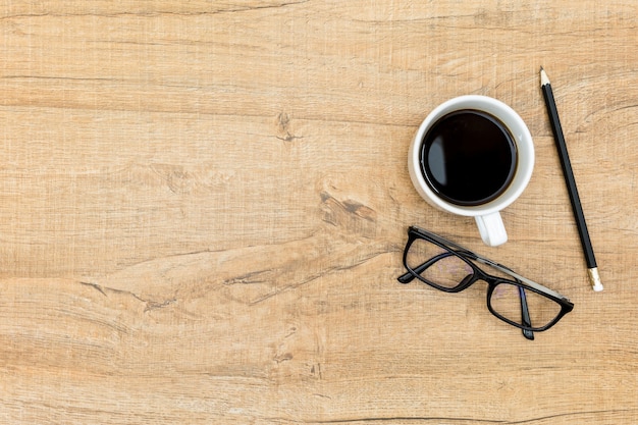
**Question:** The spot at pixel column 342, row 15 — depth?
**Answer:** 642 millimetres

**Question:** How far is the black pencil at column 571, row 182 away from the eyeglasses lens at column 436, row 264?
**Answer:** 127 millimetres

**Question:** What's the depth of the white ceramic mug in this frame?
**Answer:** 596 millimetres

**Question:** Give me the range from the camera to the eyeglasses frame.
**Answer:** 637 millimetres

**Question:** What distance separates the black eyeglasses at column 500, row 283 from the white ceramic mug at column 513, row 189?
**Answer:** 87 millimetres

